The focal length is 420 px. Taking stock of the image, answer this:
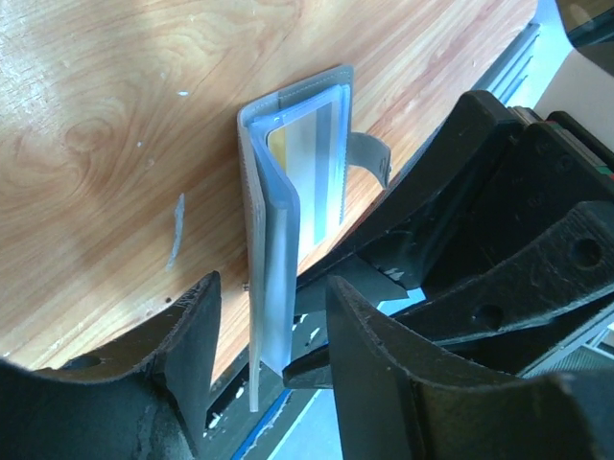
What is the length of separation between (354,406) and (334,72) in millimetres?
173

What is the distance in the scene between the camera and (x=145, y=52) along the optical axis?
13.0 centimetres

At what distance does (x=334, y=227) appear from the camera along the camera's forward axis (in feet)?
0.874

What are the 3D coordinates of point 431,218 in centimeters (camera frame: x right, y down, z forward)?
(4.8, -0.5, 16.6)

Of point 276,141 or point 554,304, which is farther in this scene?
point 276,141

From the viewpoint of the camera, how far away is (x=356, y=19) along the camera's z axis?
0.220 metres

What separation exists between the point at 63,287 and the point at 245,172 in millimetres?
77

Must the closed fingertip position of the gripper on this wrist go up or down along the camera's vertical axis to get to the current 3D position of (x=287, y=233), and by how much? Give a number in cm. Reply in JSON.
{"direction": "up", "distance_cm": 1.8}

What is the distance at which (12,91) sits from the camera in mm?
103

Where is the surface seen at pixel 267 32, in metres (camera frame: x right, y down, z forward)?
(-0.017, -0.082, 0.171)

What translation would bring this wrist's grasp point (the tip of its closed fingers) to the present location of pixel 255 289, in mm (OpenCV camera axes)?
(-7, 4, 6)

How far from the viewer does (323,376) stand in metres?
0.157

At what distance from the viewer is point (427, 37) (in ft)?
0.989

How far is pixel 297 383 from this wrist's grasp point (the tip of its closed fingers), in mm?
43

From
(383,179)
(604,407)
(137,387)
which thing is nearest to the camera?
(604,407)

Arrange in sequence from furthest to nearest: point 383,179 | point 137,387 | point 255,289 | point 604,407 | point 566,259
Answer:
point 383,179
point 255,289
point 566,259
point 137,387
point 604,407

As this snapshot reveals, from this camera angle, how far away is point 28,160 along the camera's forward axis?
11.2 centimetres

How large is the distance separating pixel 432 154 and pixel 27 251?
14.4 cm

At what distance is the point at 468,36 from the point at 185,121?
313mm

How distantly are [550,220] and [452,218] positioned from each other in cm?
3.7

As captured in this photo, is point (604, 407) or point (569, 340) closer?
point (604, 407)

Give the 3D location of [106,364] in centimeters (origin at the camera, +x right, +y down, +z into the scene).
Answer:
(-3.4, 2.3, 6.8)

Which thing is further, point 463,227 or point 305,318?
point 305,318

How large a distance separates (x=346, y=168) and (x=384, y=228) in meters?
0.095

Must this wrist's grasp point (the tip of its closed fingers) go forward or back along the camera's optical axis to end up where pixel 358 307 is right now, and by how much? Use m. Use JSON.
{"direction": "back", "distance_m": 0.038}

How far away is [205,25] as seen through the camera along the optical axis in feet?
0.475

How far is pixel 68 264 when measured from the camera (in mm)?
134
